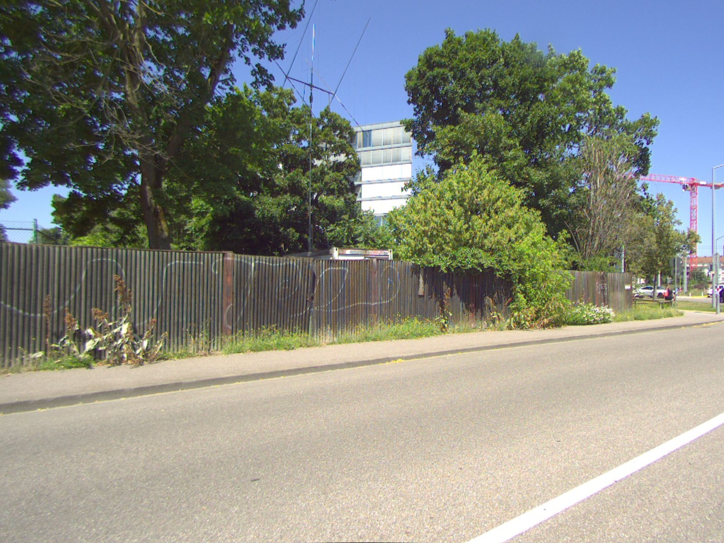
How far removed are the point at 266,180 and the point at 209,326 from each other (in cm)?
2595

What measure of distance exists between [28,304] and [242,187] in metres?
26.9

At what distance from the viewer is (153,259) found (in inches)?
346

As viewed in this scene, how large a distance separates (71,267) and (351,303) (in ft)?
20.0

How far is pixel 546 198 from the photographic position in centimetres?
2107

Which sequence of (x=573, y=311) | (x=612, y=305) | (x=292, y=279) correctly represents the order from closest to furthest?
1. (x=292, y=279)
2. (x=573, y=311)
3. (x=612, y=305)

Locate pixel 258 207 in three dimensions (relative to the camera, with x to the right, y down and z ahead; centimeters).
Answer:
(-651, -387, 2809)

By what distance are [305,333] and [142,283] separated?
3.62 meters

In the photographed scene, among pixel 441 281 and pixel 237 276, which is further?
pixel 441 281

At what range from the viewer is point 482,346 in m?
10.6

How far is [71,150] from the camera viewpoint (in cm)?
1470

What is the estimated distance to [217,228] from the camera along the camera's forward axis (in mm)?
31221

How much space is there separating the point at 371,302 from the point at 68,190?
1266 cm

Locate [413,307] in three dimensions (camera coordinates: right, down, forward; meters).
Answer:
(1.50, 1.00, 12.88)

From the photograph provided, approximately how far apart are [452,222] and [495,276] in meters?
2.86

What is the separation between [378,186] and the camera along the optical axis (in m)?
79.7

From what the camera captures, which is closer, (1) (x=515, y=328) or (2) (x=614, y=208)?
(1) (x=515, y=328)

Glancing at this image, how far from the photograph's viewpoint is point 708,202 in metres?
31.2

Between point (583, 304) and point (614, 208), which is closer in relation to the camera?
point (583, 304)

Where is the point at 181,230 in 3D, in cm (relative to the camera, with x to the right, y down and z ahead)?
(-1815, -395, 4512)

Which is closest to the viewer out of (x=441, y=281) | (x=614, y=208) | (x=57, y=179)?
(x=441, y=281)

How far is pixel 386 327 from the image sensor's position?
38.6ft

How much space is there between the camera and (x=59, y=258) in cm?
791
